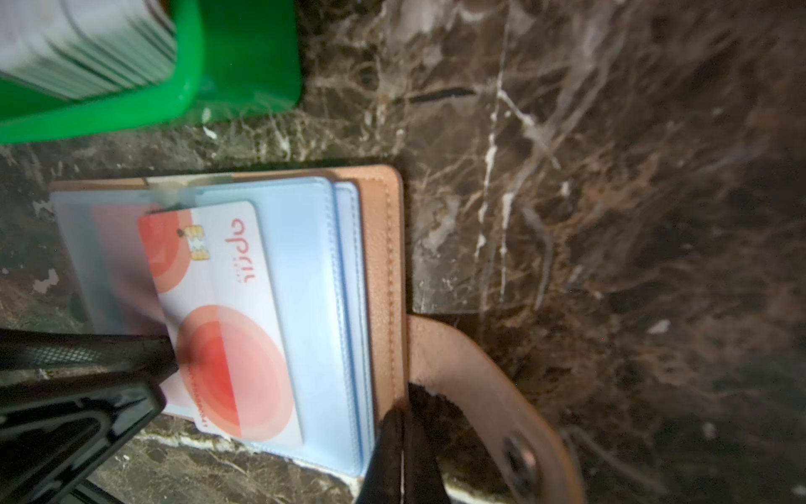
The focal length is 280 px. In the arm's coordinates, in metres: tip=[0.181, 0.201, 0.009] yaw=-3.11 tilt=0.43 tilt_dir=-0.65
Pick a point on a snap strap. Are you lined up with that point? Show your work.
Snap strap: pixel (480, 384)
Where the gripper would land: (403, 415)
Error right in the image ≈ 0.026 m
Error up in the image ≈ 0.021 m
Image right, in the arm's axes = (cos(yaw), sin(yaw)) = (cos(-3.11), sin(-3.11)) = (-1.000, -0.032)
Image up, in the arm's axes = (-sin(yaw), cos(yaw)) = (0.032, -1.000)
Move = error right * image right + error up * image up = 0.026 * (-1.000, -0.032) + 0.021 * (0.032, -1.000) = (-0.025, -0.022) m
Goal = tip + move = (0.181, 0.201) + (-0.025, -0.022) = (0.156, 0.179) m
Length of the move = sqrt((-0.025)^2 + (-0.022)^2) = 0.033 m
Lined up (within 0.02 m)? 0.033 >= 0.02, so no
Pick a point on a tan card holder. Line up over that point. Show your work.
Tan card holder: pixel (384, 262)
Where the gripper would land: (403, 415)
Error right in the image ≈ -0.002 m
Error up in the image ≈ 0.052 m
Image right, in the arm's axes = (cos(yaw), sin(yaw)) = (cos(-3.11), sin(-3.11)) = (-1.000, -0.032)
Image up, in the arm's axes = (-sin(yaw), cos(yaw)) = (0.032, -1.000)
Move = error right * image right + error up * image up = -0.002 * (-1.000, -0.032) + 0.052 * (0.032, -1.000) = (0.004, -0.052) m
Goal = tip + move = (0.181, 0.201) + (0.004, -0.052) = (0.185, 0.149) m
Length of the move = sqrt(0.004^2 + (-0.052)^2) = 0.052 m
Already lined up (within 0.02 m)? 0.052 >= 0.02, so no
